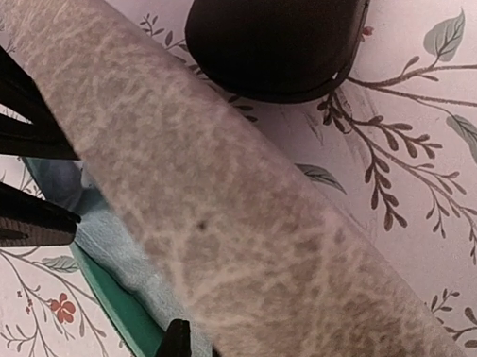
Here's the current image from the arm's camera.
For the jaws to point directly at the cloth at (67,186), the camera frame direction is up.
The lateral shift required before the jaws line up with the cloth at (67,186) is 0.054m to the left.
The gripper's remaining advance to be level with the cloth at (67,186) is 0.048m.
